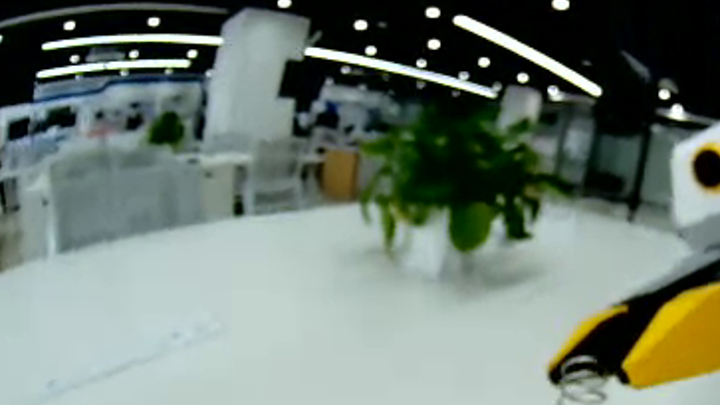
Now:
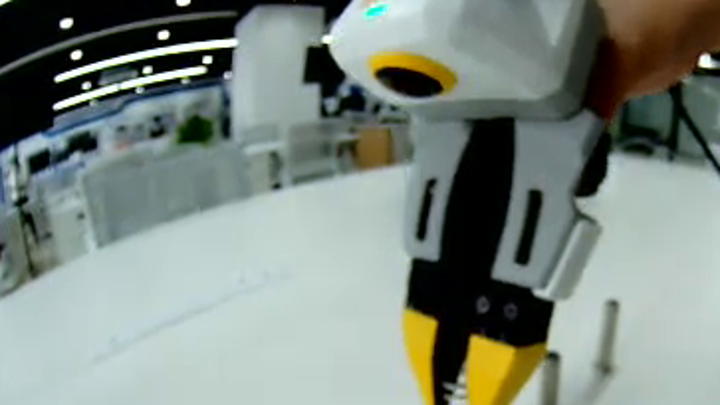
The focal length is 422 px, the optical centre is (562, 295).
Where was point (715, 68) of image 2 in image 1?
[686, 121]
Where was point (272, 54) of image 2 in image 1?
[254, 60]
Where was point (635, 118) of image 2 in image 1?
[602, 164]
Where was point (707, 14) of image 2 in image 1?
moved
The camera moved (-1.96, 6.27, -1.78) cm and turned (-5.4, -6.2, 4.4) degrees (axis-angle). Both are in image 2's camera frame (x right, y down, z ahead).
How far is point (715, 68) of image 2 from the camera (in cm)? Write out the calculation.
In image 1: (686, 121)
Lens distortion: too large to triangulate
Estimated depth ≈ 515.8 cm
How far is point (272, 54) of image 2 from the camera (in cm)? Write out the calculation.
In image 1: (254, 60)
Lens distortion: too large to triangulate
Estimated depth ≈ 376.3 cm
